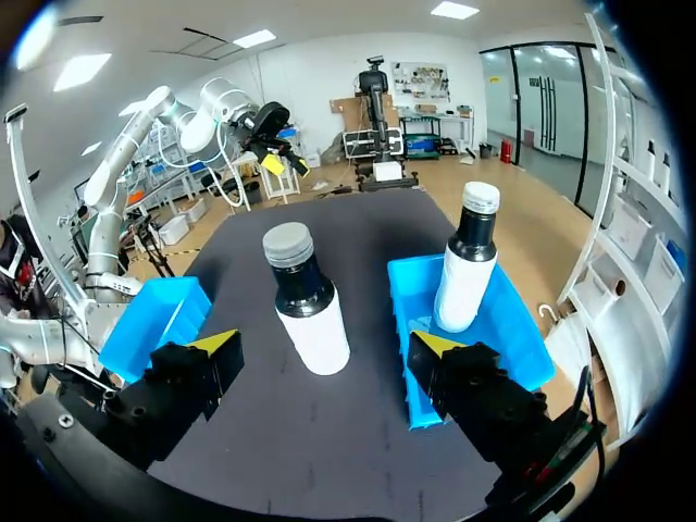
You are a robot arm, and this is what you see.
### For a two-finger grasp, how wide is the grey cap at 288,247?
3.8 cm.

### Estimate the real-world distance between the grey cap at 288,247 and the bottle at 308,307.
6.0 cm.

### Which is further into the scene, the grey cap at 288,247 or the bottle at 308,307?
The bottle.

